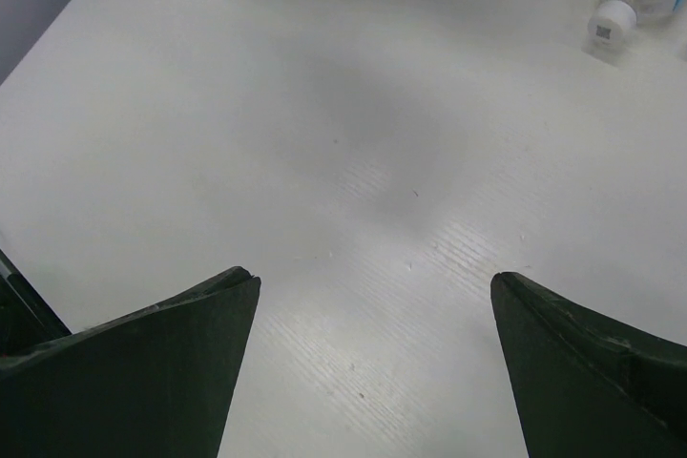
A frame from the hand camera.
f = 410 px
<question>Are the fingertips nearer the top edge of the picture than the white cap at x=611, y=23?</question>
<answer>no</answer>
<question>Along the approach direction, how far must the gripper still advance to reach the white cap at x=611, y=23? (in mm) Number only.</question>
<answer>230</answer>
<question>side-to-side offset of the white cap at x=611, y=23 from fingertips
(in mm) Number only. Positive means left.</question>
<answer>-174</answer>
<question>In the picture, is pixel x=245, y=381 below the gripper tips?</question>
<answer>yes</answer>
